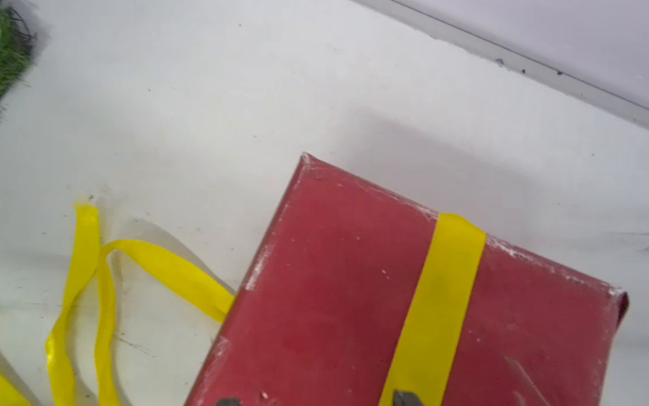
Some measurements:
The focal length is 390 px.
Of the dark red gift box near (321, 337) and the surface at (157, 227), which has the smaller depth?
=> The dark red gift box near (321, 337).
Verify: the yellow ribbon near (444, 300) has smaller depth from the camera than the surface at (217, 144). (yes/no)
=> Yes.
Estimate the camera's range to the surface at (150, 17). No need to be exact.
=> 301 millimetres.
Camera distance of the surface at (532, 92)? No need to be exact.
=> 265 millimetres.
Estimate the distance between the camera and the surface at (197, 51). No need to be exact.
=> 288 millimetres.
